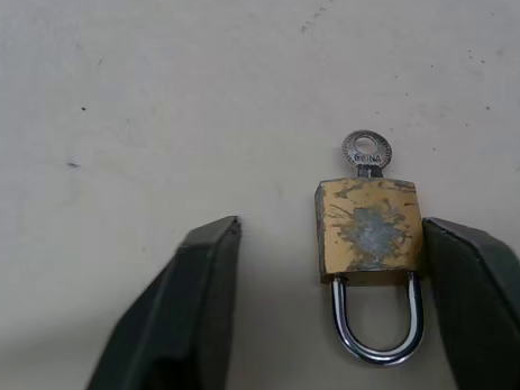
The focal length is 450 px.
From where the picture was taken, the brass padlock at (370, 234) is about 9.3 cm away.
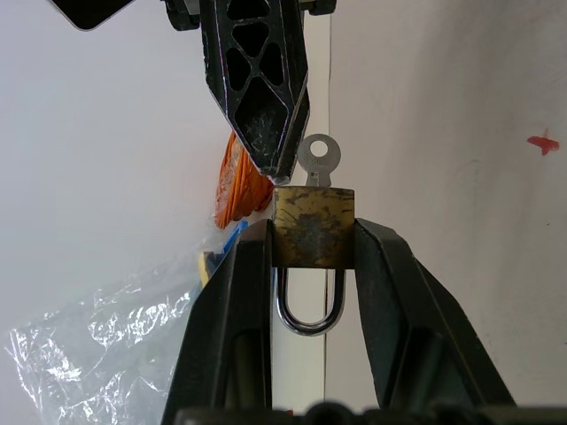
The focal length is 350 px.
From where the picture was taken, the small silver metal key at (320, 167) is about 10.3 cm away.
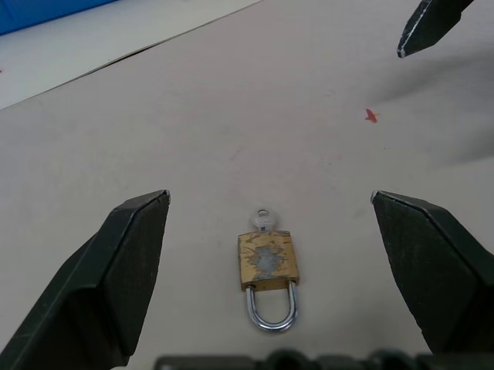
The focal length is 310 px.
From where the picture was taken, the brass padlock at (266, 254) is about 12.4 cm away.
